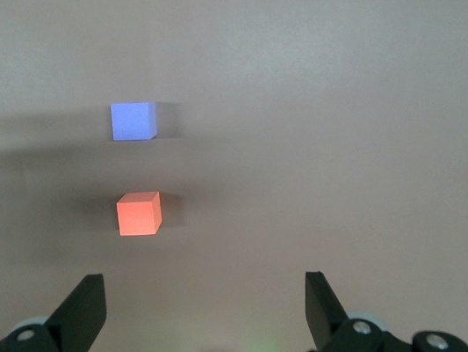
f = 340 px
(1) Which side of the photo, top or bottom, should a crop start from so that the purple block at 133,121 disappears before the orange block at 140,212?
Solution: Top
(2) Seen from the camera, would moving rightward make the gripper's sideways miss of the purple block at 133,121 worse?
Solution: Yes
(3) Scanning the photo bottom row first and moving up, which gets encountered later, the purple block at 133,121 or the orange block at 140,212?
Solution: The purple block
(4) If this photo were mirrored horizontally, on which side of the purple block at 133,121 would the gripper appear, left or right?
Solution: Left
